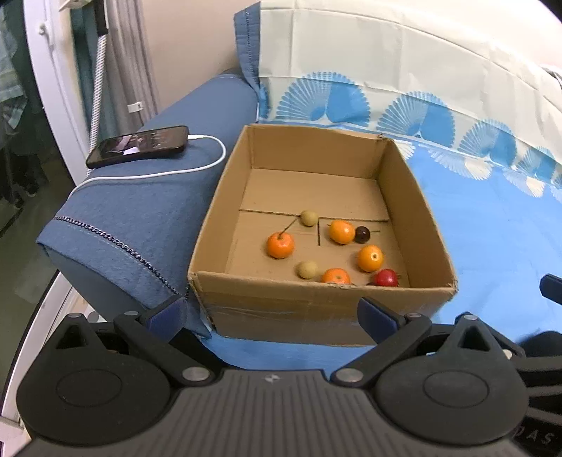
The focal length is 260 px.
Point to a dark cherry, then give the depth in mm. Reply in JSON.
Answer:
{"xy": [362, 235], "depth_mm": 386}

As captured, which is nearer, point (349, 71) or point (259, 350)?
point (259, 350)

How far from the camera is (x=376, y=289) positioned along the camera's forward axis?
225 millimetres

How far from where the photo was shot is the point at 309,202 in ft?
1.524

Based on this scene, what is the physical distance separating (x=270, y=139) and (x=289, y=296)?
0.339 metres

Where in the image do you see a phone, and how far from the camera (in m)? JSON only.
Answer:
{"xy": [139, 145], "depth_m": 0.333}

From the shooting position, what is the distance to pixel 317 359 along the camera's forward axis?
1.002 feet

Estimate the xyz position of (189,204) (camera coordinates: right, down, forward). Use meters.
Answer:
(-0.113, -0.040, 0.332)

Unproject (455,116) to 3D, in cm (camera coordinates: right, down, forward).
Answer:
(56.0, -36.5, 60.3)

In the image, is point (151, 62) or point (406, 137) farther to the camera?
point (151, 62)

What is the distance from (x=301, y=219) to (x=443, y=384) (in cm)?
38.9

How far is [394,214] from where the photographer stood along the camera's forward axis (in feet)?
1.364

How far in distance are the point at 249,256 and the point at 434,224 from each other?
0.855ft

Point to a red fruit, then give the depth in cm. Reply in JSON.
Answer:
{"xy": [386, 278], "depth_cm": 31.9}

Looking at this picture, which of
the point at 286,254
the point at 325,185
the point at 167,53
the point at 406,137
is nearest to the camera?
the point at 286,254

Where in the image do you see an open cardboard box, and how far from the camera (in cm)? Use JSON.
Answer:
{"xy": [316, 302], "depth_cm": 24.6}

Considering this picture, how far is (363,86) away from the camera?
24.35 inches

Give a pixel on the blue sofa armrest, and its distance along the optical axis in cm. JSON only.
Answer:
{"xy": [141, 218], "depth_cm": 27.0}

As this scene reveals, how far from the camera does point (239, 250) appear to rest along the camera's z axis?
1.272 feet

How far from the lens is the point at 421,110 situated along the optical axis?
24.42 inches

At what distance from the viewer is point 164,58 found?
791 mm

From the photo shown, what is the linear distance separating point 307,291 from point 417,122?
69.2 cm

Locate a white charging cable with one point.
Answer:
(196,169)
